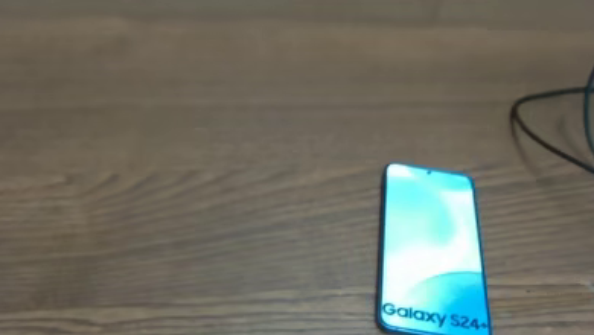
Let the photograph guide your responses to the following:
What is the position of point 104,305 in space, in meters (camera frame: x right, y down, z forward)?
(-0.125, 0.089, 0.312)

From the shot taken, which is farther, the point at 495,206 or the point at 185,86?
the point at 185,86

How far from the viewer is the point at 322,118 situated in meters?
0.476

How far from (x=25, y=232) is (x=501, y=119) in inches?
17.33

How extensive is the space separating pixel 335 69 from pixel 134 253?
11.77 inches

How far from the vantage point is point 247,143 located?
1.443 ft

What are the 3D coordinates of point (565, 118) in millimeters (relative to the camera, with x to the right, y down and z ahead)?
(278, -51, 518)

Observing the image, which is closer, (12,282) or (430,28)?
(12,282)

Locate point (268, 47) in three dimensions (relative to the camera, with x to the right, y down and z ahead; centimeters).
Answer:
(-3.1, -13.0, 55.6)

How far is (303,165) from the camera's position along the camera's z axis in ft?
1.401

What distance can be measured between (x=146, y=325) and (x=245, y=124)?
21.2 cm

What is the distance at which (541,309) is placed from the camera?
34.5 centimetres

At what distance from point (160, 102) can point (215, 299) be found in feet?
0.719

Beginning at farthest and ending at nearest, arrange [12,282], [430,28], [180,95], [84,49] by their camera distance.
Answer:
[430,28]
[84,49]
[180,95]
[12,282]

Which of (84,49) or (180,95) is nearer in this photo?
(180,95)

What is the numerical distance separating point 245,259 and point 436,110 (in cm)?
26.5

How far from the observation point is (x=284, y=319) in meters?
0.319

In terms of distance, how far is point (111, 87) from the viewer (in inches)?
18.83

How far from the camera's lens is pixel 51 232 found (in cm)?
35.0

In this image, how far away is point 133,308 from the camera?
0.313 meters

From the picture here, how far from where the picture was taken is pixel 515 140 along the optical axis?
48.2 cm

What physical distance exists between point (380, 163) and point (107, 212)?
0.229m

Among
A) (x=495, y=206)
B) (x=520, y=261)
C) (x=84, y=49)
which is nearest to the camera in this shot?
(x=520, y=261)
